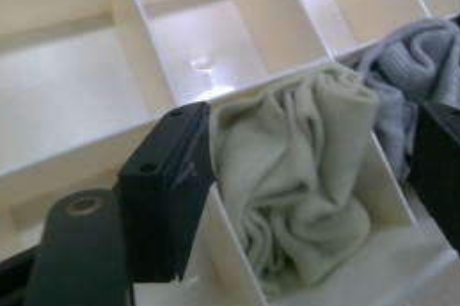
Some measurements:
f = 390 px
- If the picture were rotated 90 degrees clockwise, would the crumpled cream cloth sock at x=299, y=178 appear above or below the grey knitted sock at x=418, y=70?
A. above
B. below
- A
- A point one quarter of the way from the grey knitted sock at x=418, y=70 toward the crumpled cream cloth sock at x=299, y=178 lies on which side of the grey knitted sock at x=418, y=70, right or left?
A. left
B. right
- A
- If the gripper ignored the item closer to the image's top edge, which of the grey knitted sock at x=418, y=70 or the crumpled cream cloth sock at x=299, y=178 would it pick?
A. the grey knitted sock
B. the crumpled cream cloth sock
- B
